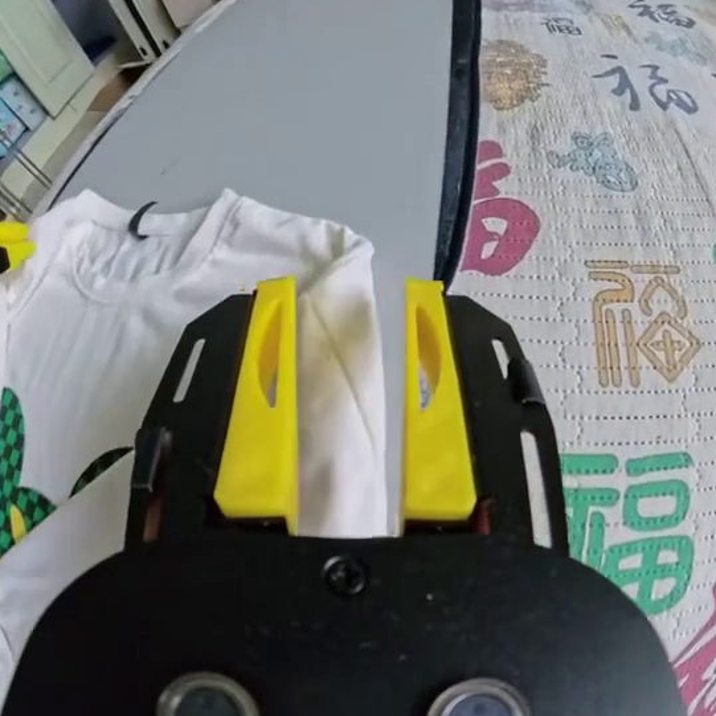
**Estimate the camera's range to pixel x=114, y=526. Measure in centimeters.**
23.2 cm

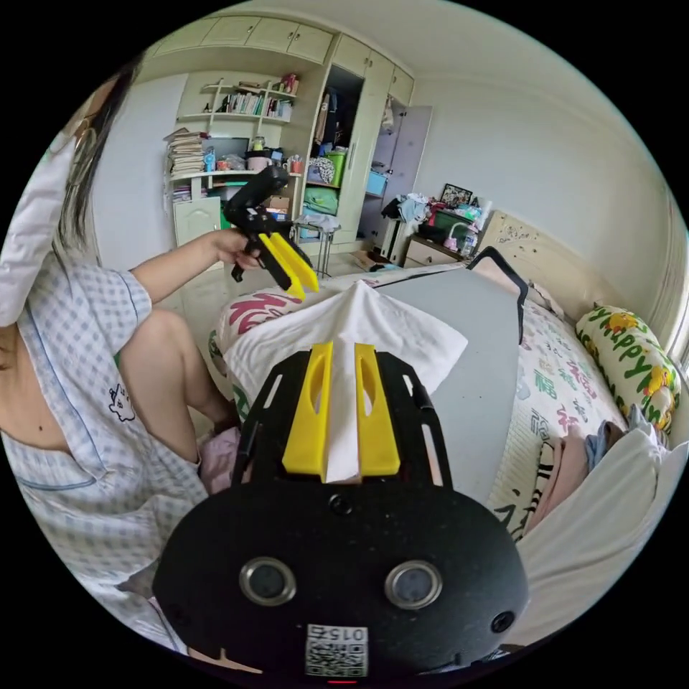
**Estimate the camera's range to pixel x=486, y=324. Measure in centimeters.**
68.1 cm

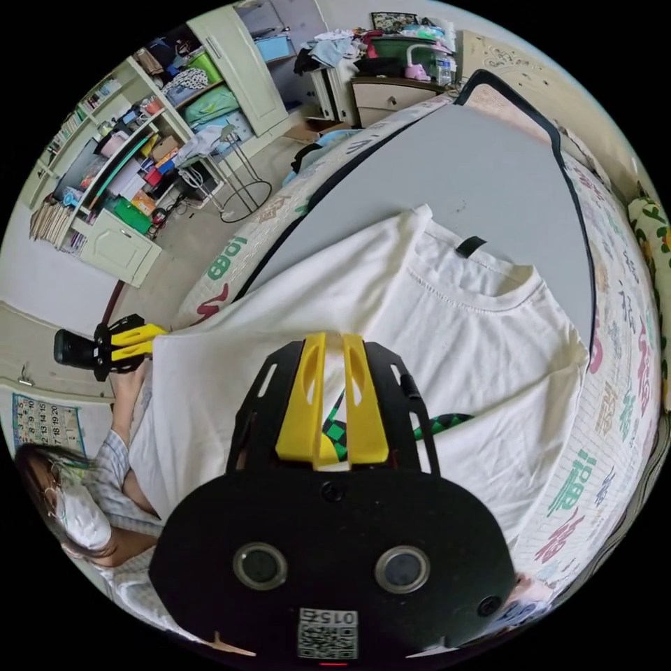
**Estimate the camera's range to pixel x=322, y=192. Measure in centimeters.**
31.2 cm

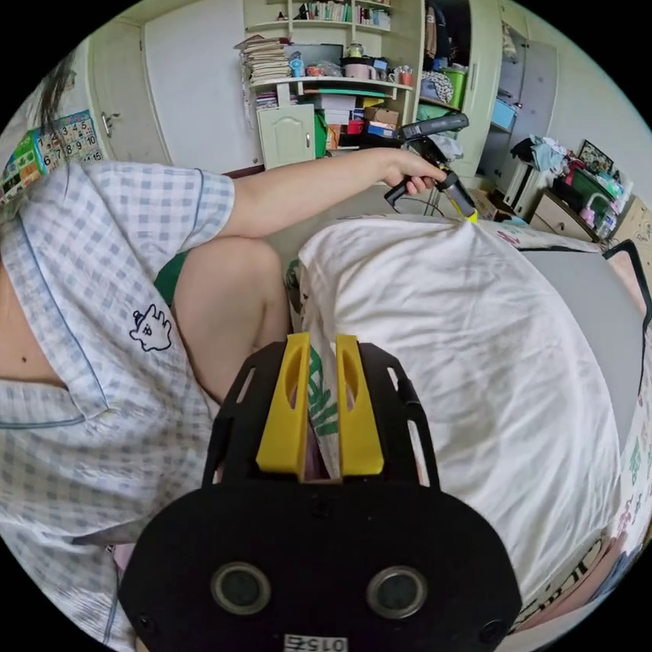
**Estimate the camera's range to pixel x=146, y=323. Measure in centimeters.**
25.5 cm

